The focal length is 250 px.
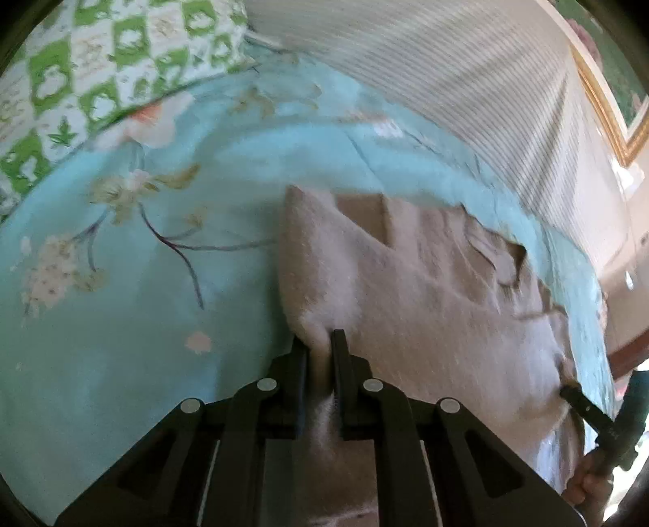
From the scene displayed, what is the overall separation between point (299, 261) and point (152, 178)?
4.84 inches

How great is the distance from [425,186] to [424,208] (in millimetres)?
41

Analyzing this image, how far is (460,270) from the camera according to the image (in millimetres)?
196

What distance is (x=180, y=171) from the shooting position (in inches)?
5.85

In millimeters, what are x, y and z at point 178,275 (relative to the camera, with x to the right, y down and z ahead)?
(-75, 6, 113)

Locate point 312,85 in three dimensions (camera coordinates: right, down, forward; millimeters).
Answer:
(-13, -205, 235)

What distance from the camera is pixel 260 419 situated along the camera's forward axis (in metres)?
0.06

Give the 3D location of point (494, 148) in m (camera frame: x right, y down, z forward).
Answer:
(0.307, -0.211, 0.341)

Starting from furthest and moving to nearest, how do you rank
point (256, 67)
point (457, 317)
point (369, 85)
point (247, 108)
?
point (369, 85)
point (256, 67)
point (247, 108)
point (457, 317)

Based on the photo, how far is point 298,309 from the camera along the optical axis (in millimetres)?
112

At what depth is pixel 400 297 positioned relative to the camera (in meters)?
0.15

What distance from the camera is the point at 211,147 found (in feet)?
0.54

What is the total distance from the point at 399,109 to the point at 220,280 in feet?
1.14

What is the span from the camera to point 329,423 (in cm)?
9.6

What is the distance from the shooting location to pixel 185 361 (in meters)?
0.10

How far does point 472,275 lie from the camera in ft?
0.66

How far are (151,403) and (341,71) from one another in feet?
1.37

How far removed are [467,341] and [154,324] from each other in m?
0.20

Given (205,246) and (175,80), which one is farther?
(175,80)

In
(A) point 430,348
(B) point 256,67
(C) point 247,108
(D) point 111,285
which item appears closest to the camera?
(D) point 111,285

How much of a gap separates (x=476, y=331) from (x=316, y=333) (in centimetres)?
14.2

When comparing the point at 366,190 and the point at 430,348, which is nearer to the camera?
the point at 430,348

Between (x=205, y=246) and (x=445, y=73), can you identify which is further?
(x=445, y=73)
